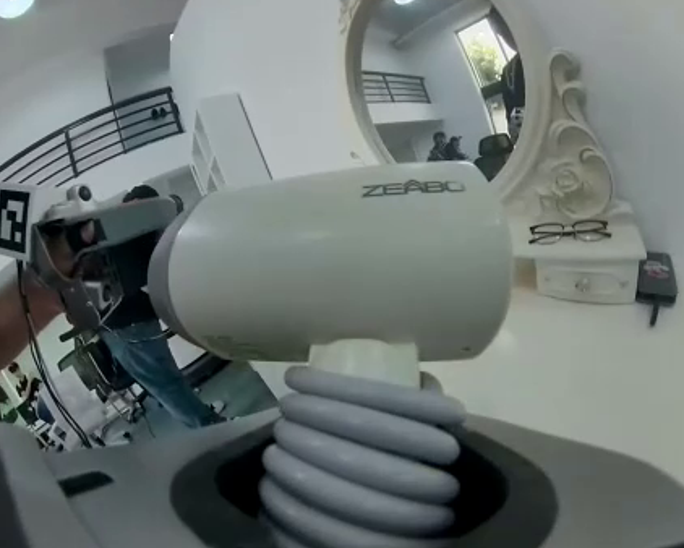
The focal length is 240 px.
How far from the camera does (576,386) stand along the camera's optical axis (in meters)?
0.21

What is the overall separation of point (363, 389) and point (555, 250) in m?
0.44

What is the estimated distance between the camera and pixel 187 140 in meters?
2.69

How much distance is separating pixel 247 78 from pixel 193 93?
4.661ft

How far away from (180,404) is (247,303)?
1.67 metres

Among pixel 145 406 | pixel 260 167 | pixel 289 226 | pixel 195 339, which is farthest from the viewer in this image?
pixel 145 406

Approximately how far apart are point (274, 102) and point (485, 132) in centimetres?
91.2

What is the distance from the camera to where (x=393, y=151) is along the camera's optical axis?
0.65 meters

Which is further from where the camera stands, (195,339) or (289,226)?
(195,339)

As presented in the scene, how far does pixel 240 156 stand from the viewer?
4.118ft

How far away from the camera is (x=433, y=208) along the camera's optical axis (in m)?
0.08

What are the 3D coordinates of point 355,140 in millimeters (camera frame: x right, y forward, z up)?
(37, 699, 408)

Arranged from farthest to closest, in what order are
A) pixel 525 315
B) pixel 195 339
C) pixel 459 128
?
1. pixel 459 128
2. pixel 525 315
3. pixel 195 339

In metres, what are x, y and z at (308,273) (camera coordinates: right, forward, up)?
(-0.011, 0.082, 0.000)

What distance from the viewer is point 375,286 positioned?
0.259 feet

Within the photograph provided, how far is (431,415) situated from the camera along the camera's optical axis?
2.48 inches

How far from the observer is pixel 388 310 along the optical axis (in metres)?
0.08

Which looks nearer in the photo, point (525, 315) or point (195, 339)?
point (195, 339)

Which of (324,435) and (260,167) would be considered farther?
(260,167)

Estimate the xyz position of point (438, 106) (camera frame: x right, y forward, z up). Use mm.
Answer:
(219, 492, 399)

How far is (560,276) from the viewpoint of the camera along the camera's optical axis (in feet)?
1.05

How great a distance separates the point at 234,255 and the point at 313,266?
30 mm

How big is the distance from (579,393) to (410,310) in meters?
0.32
